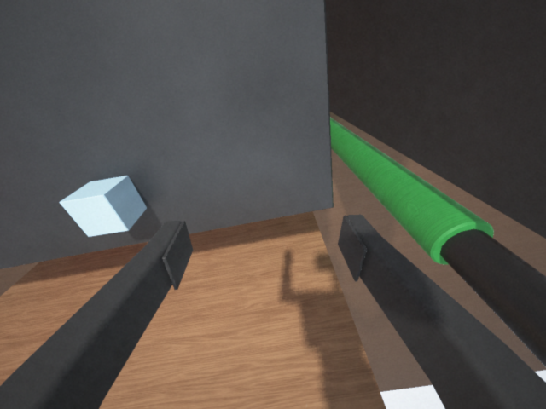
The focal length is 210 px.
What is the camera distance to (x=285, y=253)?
0.500 m

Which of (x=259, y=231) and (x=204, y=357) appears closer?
(x=204, y=357)

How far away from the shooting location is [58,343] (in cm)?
6.0

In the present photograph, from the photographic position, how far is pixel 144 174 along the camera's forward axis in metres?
0.250

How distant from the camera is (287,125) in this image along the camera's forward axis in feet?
0.749

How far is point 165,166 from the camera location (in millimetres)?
246

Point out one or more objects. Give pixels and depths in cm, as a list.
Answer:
- block (105, 206): 21.7 cm

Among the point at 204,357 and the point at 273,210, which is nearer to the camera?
the point at 273,210

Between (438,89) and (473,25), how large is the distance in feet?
0.241

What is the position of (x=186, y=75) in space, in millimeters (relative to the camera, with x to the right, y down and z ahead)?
(-82, -123, 199)

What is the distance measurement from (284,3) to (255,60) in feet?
0.153

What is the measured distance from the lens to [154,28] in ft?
0.588

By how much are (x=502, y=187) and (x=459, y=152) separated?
0.070 m

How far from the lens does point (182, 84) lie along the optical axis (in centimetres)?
20.2

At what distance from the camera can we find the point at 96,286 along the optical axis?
527mm

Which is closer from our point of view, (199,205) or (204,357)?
(199,205)

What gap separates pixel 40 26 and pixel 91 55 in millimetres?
38

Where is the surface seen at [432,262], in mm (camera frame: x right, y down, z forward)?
(1225, 441, 1604)
